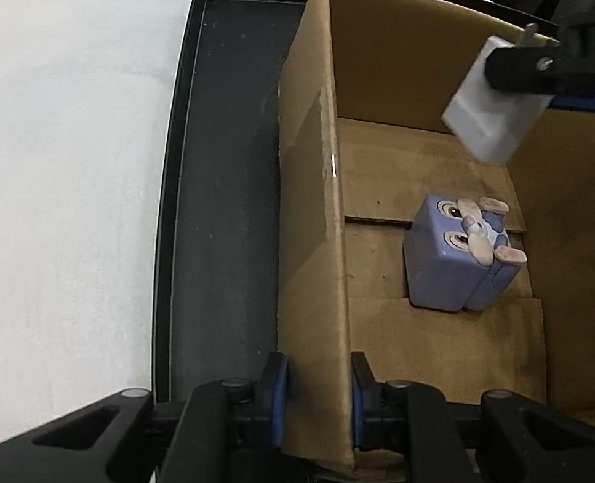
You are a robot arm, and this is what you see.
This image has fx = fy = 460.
(1) What's the z-distance of the black tray at pixel (182, 188) from the camera?
[A] 5.3 inches [B] 9.3 inches [C] 1.7 inches [D] 3.1 inches
Solution: B
(2) What's the z-distance of the open cardboard box at pixel (594, 237) from the camera?
[A] 7.7 inches [B] 3.6 inches
Solution: A
(3) What's the z-distance of the spot at (397, 259) from the camera?
[A] 43.6 inches [B] 9.2 inches [C] 20.1 inches [D] 94.9 inches
Solution: B
(4) What's the z-distance of the spot at (403, 302) from the camera?
[A] 4.0 inches [B] 8.7 inches [C] 0.9 inches [D] 1.9 inches
Solution: B
(5) What's the z-distance of the purple cube toy at pixel (459, 256) from the camera?
[A] 15.8 inches [B] 7.6 inches [C] 32.5 inches [D] 67.1 inches
Solution: B
(6) What's the z-distance of the spot at (471, 352) from the camera?
[A] 15.4 inches [B] 8.5 inches
Solution: B
(7) Is the spot at (528, 448) nearer to the camera than the spot at (416, 247), or the other way round?
[A] the spot at (416, 247) [B] the spot at (528, 448)
Solution: B
